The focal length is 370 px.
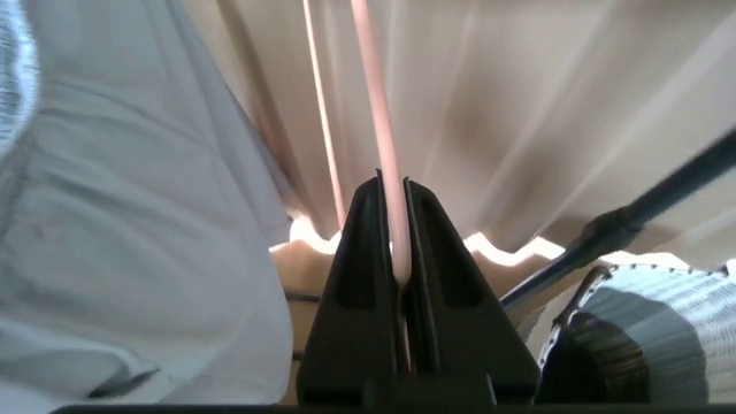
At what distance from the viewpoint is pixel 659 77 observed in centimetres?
50.6

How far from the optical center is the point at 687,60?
0.48 meters

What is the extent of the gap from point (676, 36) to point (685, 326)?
51.3cm

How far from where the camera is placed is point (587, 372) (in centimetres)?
88.1

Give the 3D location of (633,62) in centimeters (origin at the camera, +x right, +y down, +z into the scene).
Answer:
(34.6, -18.6, 47.9)

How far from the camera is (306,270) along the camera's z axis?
1.02 m

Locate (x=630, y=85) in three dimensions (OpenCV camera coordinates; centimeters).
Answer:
(37.1, -16.8, 51.8)

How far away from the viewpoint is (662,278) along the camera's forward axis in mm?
676

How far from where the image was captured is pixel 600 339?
84.7 cm

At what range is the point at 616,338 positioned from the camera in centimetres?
81.8

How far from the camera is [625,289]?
0.74m

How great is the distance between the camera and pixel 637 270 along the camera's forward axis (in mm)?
684

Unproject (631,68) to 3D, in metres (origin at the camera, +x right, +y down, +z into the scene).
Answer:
(0.351, -0.181, 0.488)
